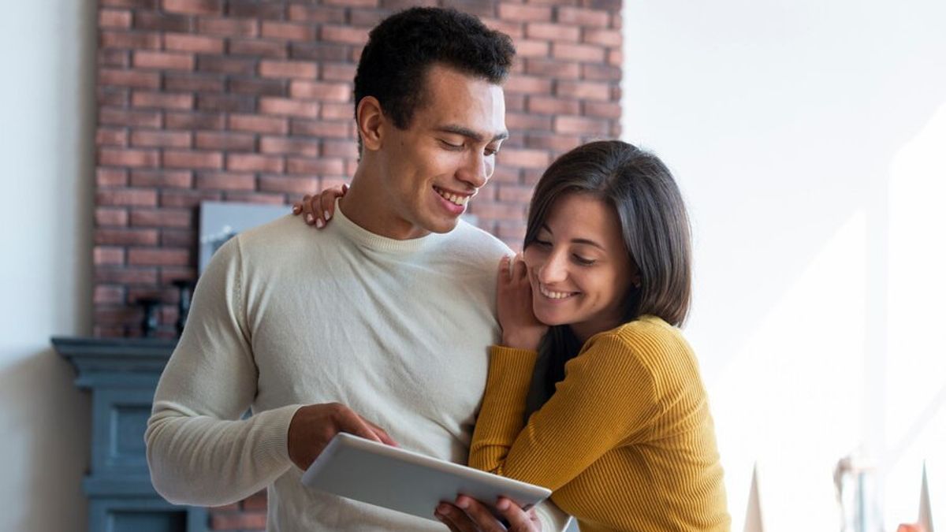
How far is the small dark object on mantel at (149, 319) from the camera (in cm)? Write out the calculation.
Opposite edges: (148, 297), (148, 337)
Physical span ≈ 15.5 cm
Span in pixels = 337 − 297 = 40 px
Focal length ≈ 1210 px
Distance from the camera = focal length × physical span ÷ span in pixels = 1210 × 15.5 ÷ 40 = 468.9 cm
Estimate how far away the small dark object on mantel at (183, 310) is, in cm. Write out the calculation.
Opposite edges: (176, 280), (179, 336)
Physical span ≈ 21.7 cm
Span in pixels = √((179 − 176)² + (336 − 280)²) = 56 px
Distance from the camera = focal length × physical span ÷ span in pixels = 1210 × 21.7 ÷ 56 = 468.9 cm
